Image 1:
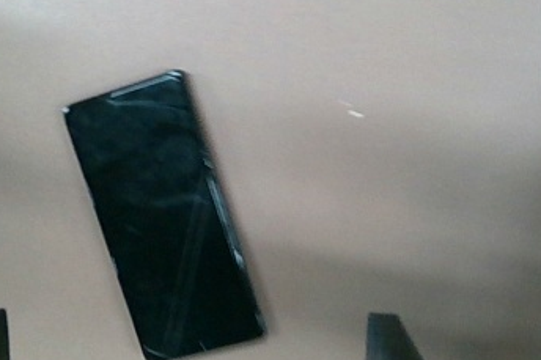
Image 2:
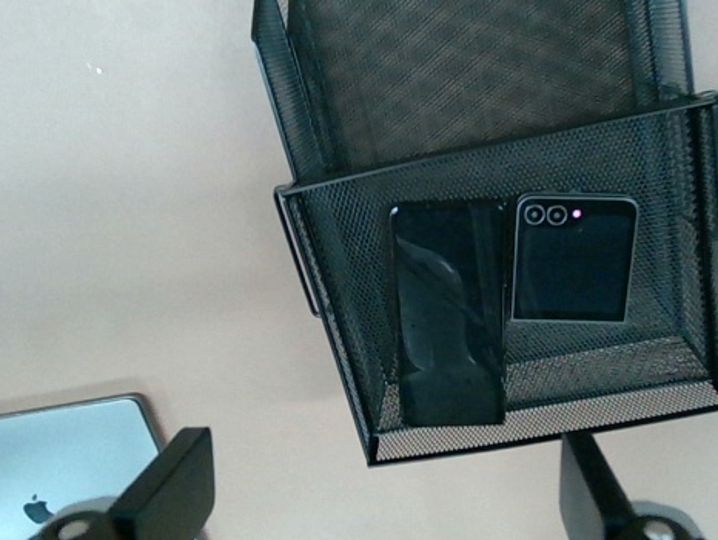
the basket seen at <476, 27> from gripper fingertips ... 0.36 m.
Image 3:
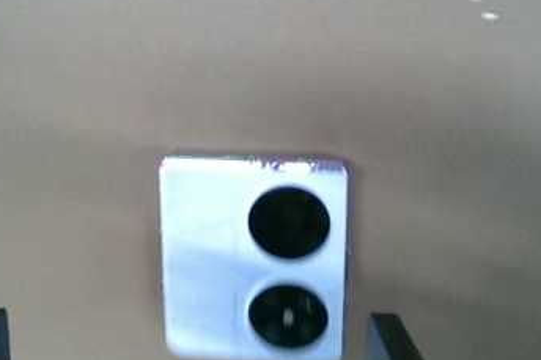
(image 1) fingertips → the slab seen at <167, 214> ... 0.18 m.
